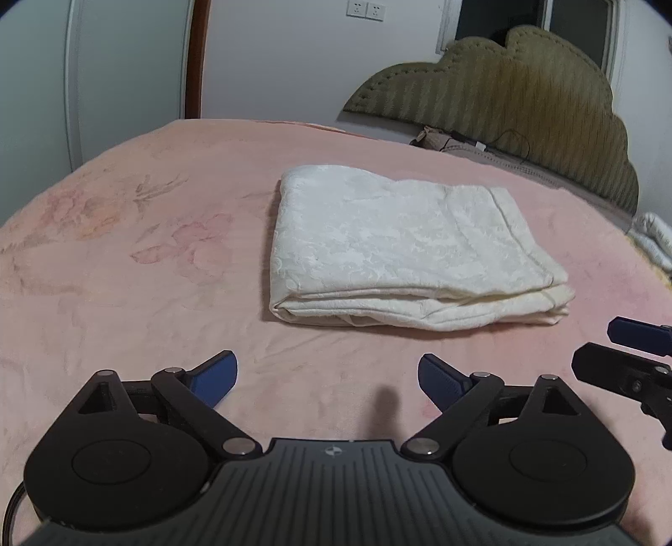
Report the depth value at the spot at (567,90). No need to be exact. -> 1.06m
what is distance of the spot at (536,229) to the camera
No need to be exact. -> 0.44m
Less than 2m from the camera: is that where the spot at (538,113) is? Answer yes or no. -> yes
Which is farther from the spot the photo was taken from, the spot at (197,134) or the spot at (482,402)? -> the spot at (197,134)
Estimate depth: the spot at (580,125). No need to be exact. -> 1.15m
